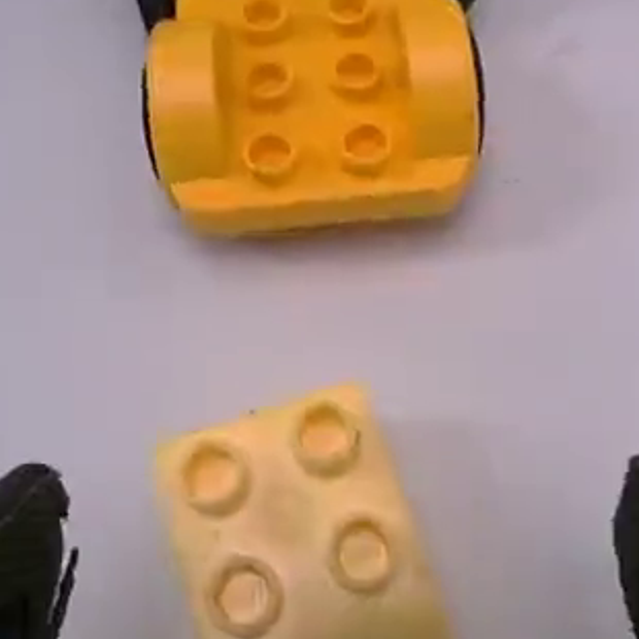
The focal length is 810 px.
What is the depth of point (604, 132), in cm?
16.6
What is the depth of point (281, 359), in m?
0.14
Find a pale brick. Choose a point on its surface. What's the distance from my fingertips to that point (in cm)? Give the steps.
Where the fingertips would meet: pixel (346, 506), depth: about 9.5 cm
Pale brick: pixel (308, 569), depth: about 10.5 cm
Forward = object depth - fingertip depth = 10.5 - 9.5 = 1.0 cm
Right of the fingertips: about -0.5 cm
Down from the fingertips: about 1.2 cm
Total distance = sqrt(forward^2 + right^2 + down^2) = sqrt(1.0^2 + (-0.5)^2 + 1.2^2) = 1.6 cm
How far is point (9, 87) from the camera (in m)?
0.18
